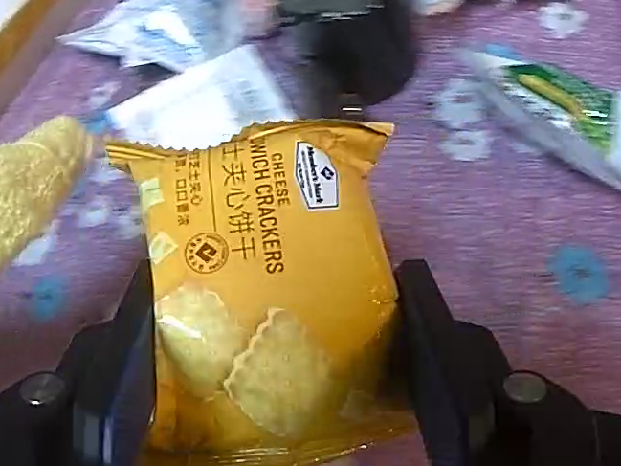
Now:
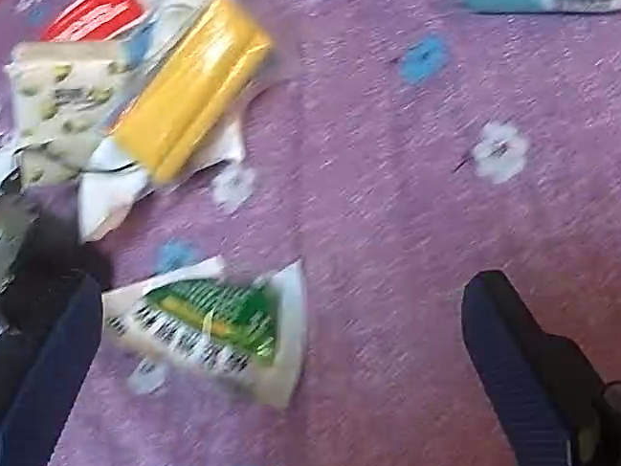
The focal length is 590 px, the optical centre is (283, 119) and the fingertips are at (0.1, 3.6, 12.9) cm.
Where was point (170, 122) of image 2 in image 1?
out of view
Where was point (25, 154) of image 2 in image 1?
out of view
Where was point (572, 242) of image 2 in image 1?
out of view
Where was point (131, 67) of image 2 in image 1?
out of view
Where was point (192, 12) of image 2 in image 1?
out of view
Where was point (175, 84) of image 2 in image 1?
out of view
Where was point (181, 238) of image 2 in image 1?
[505, 43]
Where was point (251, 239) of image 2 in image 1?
[579, 63]
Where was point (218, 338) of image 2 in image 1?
[577, 121]
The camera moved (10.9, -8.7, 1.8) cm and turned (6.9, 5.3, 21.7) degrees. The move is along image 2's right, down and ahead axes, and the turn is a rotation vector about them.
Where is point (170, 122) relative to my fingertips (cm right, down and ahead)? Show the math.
Same point in image 1: out of view, so can't triangulate
Estimated depth ~ 24.5 cm
Right of the camera = (x - centre x) * depth / focal length = (170 - 283) * 24.5 / 590 = -4.7 cm
Down from the camera = (y - centre y) * depth / focal length = (122 - 119) * 24.5 / 590 = 0.1 cm
Offset = (right, down, depth) - fingertips = (-4.7, 0.1, 24.5) - (0.1, 3.6, 12.9) = (-4.8, -3.5, 11.6) cm
Between the fingers? no
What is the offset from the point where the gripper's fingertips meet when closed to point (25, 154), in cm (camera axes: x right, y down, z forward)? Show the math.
Same point in image 1: out of view, so can't triangulate
Estimated depth ~ 26.2 cm
Right of the camera ~ -12.3 cm
Down from the camera ~ 1.7 cm
Offset = (right, down, depth) - fingertips = (-12.3, 1.7, 26.2) - (0.1, 3.6, 12.9) = (-12.4, -1.9, 13.3) cm
Between the fingers? no
